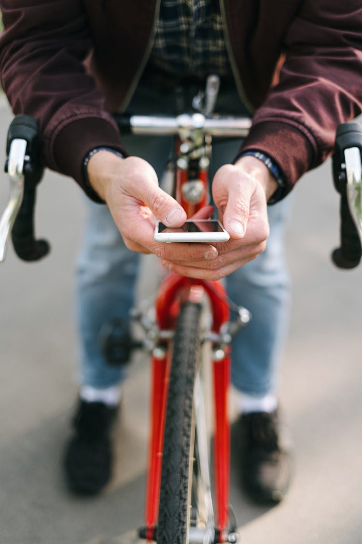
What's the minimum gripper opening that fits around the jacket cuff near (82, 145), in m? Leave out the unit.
0.08
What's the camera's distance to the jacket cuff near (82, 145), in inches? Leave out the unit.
39
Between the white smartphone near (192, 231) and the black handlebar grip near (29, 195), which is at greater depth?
black handlebar grip
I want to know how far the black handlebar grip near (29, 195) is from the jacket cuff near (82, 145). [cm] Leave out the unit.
10
